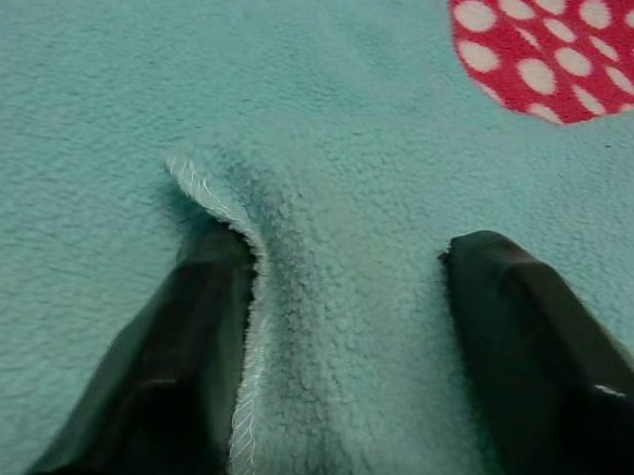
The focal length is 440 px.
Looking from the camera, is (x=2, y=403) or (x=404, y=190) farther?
(x=404, y=190)

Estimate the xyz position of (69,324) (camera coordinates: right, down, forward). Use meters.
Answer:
(-0.045, 0.016, 0.082)

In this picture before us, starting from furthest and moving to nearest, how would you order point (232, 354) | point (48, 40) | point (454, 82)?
point (454, 82) > point (48, 40) > point (232, 354)

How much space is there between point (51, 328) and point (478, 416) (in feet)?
0.262

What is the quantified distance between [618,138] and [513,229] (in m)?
0.058

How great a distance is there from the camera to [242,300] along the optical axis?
3.07 inches

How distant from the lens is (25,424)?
0.237 feet

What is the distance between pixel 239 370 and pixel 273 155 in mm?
43

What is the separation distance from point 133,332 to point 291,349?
0.028m

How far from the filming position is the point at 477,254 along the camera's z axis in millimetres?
85

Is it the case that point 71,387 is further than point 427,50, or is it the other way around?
point 427,50

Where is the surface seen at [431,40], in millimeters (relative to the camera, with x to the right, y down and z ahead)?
(38, -65, 145)

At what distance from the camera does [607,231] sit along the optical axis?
0.373 feet

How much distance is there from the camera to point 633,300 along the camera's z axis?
0.333 ft

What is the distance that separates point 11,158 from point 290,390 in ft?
0.238

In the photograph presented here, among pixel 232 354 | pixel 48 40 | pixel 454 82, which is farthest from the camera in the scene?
pixel 454 82

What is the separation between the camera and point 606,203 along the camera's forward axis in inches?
4.72

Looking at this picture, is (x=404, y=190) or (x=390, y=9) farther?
(x=390, y=9)

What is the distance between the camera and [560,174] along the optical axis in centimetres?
12.6

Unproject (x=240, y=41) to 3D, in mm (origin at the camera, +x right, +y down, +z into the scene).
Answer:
(-21, -53, 120)

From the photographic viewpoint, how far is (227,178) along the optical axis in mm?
92

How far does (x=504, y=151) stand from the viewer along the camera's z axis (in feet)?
0.411

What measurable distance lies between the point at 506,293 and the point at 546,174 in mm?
67
